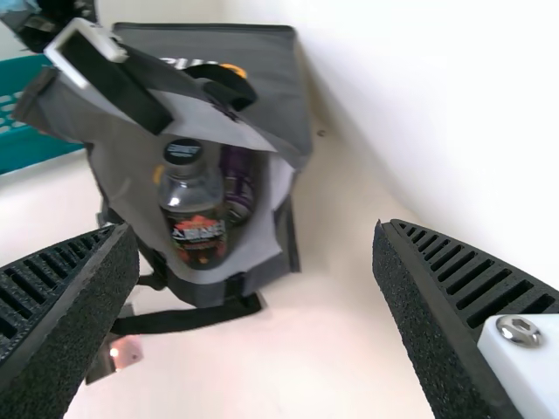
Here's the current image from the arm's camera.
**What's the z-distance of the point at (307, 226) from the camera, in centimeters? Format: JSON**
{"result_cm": 45.9}

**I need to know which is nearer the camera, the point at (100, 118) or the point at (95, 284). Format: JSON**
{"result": "point at (95, 284)"}

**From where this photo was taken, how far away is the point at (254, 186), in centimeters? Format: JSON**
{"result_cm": 44.5}

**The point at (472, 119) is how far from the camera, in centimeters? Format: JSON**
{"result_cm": 33.8}

